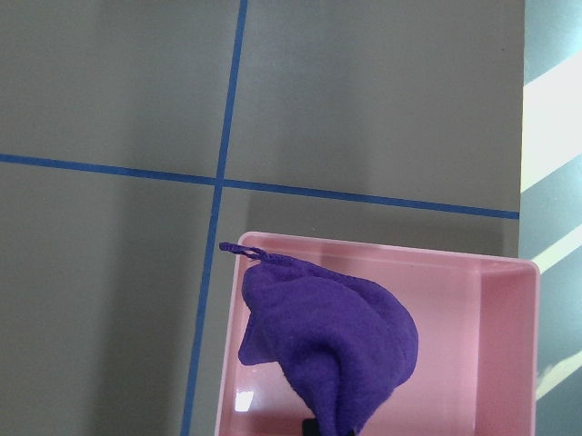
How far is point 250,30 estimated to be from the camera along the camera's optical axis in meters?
0.570

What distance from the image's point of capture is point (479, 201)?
0.564m

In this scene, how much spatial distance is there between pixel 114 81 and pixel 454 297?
0.522m

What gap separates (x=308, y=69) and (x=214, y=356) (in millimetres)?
393

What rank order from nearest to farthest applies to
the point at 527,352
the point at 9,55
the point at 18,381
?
1. the point at 527,352
2. the point at 18,381
3. the point at 9,55

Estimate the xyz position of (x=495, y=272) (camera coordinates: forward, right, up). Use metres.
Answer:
(0.518, 0.250, -0.068)

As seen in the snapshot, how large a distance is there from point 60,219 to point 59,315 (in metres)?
0.117

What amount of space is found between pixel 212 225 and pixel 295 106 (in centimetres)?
19.2

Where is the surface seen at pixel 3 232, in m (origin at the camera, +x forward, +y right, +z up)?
(0.513, -0.354, -0.020)

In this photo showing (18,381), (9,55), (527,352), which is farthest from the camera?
(9,55)

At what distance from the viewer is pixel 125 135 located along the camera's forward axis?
1.767ft

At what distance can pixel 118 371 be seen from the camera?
19.80 inches

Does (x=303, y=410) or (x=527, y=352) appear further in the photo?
(x=303, y=410)

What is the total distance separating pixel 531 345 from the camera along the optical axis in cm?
45.1

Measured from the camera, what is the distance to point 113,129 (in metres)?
0.538

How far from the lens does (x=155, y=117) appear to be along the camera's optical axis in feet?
1.786

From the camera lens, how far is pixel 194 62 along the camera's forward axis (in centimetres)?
55.8

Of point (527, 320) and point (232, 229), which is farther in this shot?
point (232, 229)

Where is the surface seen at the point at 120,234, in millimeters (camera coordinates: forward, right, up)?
(523, -213, -23)

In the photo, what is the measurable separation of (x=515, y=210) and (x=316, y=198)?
27.0 cm

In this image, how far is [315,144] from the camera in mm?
556

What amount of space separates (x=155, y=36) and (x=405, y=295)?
47.2 centimetres
